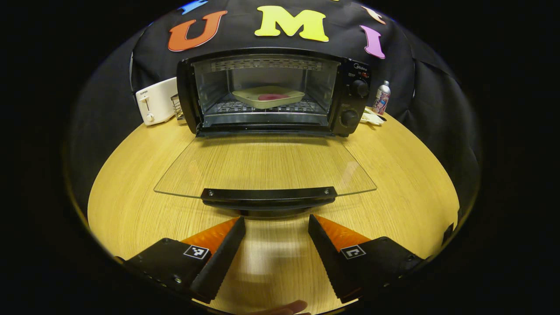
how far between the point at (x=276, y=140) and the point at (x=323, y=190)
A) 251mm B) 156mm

B

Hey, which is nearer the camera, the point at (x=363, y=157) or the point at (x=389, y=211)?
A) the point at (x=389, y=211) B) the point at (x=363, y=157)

A

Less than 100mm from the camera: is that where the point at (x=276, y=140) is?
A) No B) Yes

A

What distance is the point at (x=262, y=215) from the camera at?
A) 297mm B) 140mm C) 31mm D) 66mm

B

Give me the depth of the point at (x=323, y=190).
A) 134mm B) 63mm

A

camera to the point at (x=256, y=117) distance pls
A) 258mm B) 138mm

A

